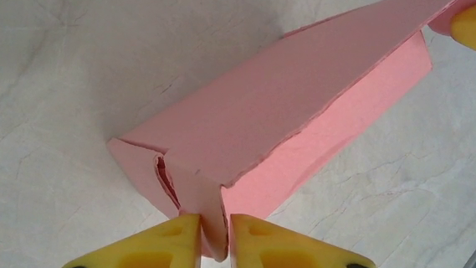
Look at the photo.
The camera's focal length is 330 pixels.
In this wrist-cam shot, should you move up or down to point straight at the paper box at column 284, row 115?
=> up
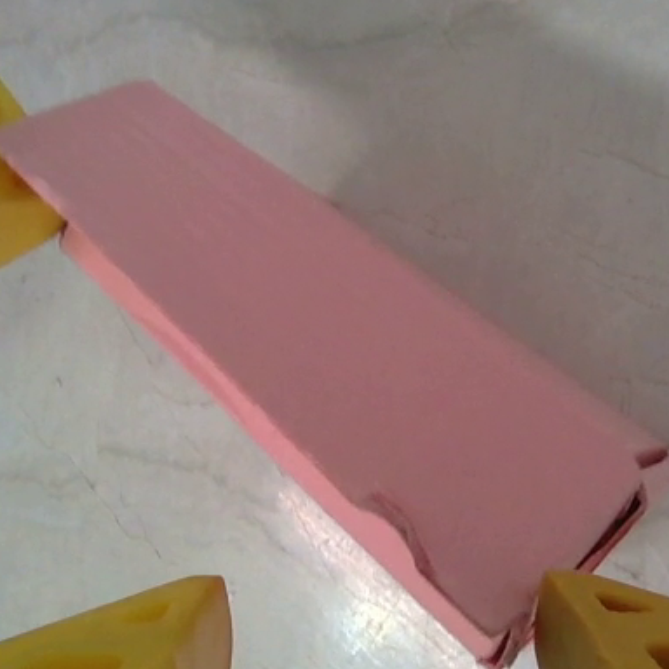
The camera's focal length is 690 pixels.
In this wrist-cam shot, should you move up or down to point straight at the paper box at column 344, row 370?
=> up
